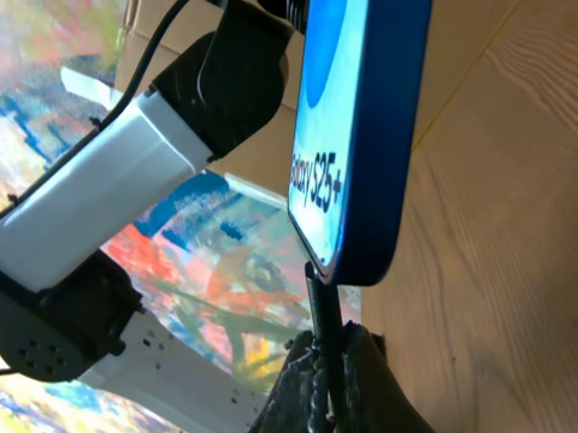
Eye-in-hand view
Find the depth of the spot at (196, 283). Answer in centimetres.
114.0 centimetres

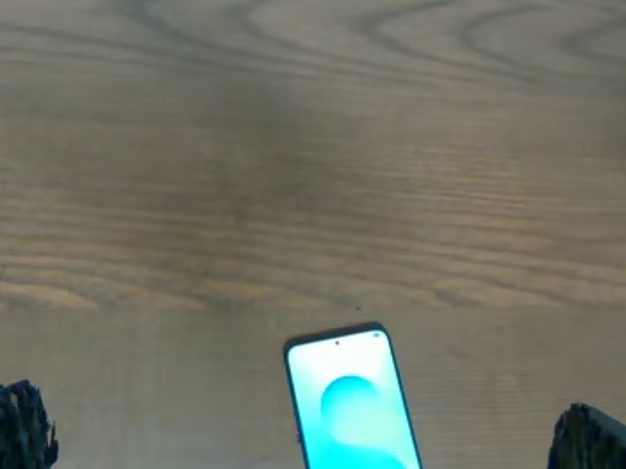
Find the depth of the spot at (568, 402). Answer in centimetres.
42.4 centimetres

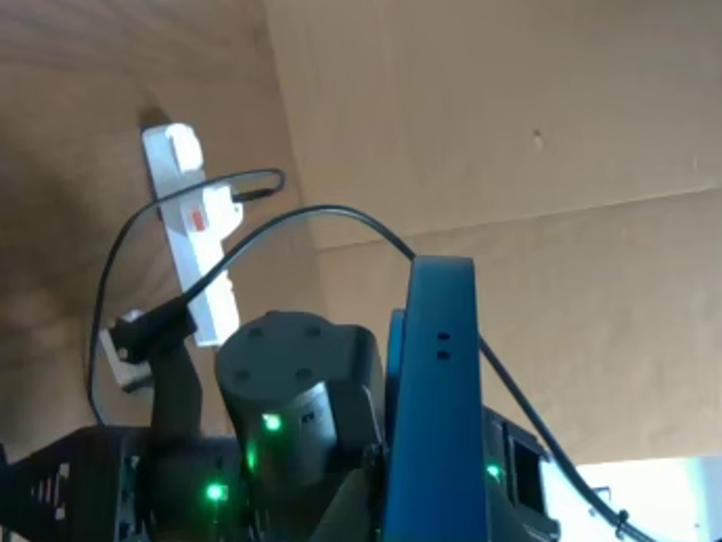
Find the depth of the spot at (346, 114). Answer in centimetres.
98.3 centimetres

